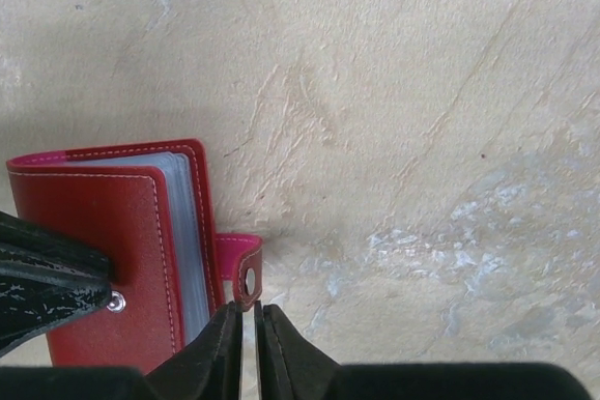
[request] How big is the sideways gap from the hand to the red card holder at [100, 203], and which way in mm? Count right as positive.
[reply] -52
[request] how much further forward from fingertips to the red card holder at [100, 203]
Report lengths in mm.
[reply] 36
